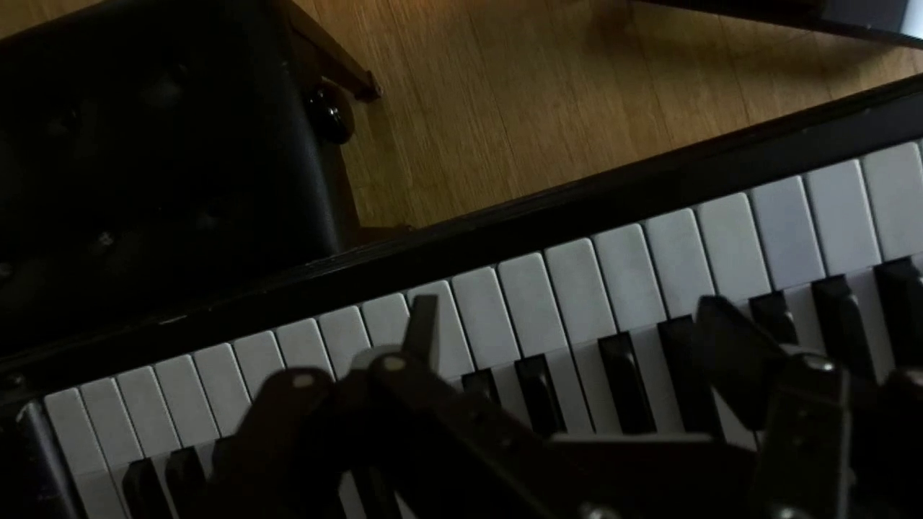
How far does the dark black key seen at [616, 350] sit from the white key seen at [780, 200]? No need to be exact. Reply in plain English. Roughly 10 centimetres in a straight line.
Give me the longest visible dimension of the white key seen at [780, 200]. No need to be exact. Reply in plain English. Approximately 5 centimetres.
